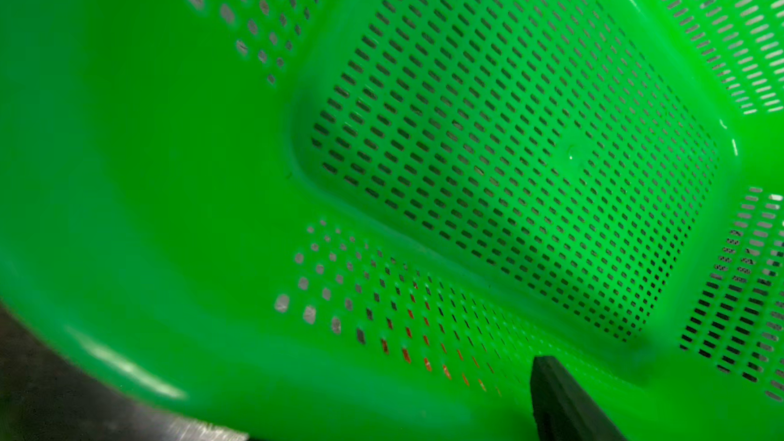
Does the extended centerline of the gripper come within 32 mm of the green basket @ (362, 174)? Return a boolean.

false

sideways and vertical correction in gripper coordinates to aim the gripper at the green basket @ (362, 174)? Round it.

Move 3 cm to the left and 4 cm up.

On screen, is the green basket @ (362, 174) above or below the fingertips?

The green basket @ (362, 174) appears above the fingertips in the photo.

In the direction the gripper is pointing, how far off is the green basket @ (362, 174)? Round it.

Estimated 7 cm.

